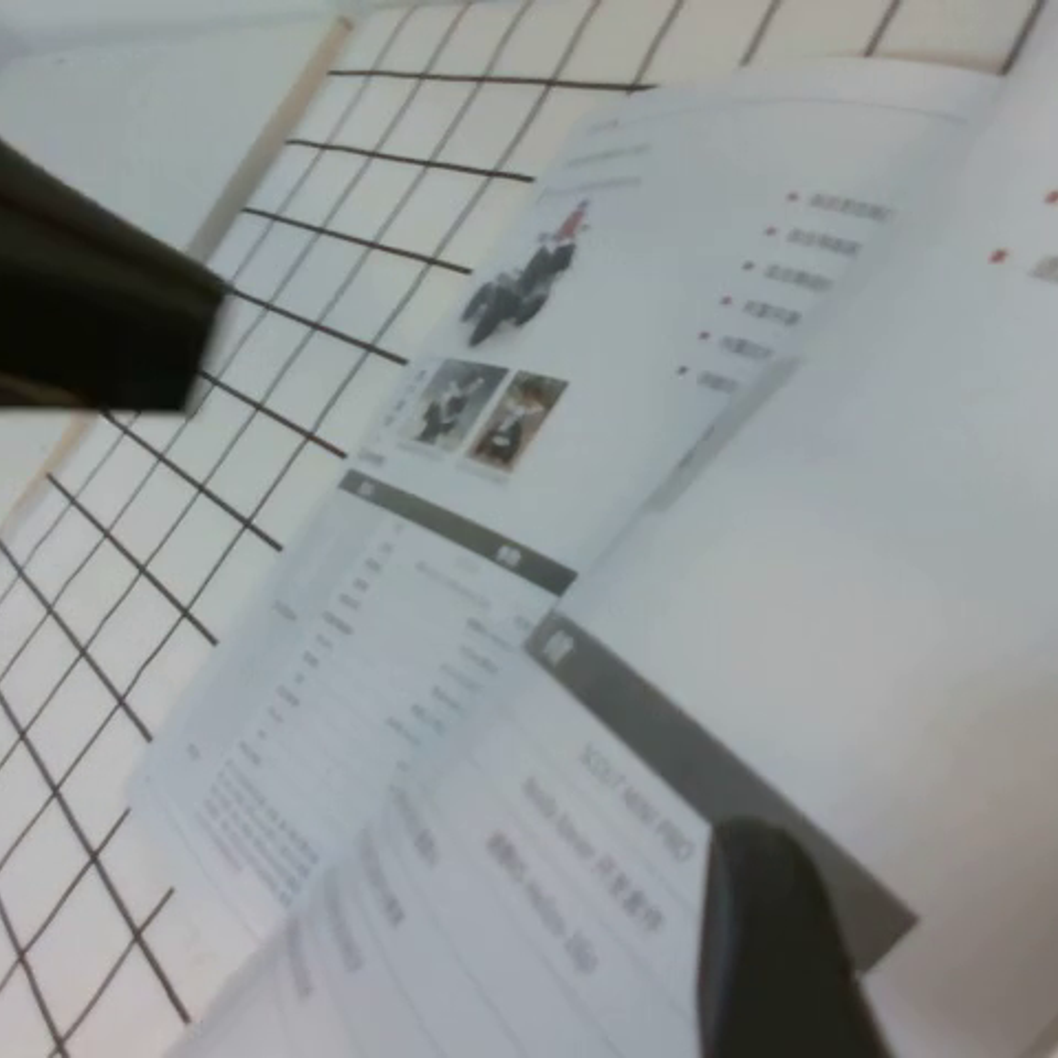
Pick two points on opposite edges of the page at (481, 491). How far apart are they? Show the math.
Real size ≈ 29.7 cm
Edges: (182, 862), (826, 65)
Size in pixels = √((826 - 182)² + (862 - 65)²) = 1025 px
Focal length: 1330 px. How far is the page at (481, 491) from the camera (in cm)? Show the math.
Depth = focal length · real size / size in pixels = 1330 · 29.7 / 1025 = 38.5 cm
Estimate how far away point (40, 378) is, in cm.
22.2
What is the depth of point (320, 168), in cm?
62.6
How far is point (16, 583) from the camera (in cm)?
62.2
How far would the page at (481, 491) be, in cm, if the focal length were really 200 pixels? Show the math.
Depth = focal length · real size / size in pixels = 200 · 29.7 / 1025 = 5.8 cm
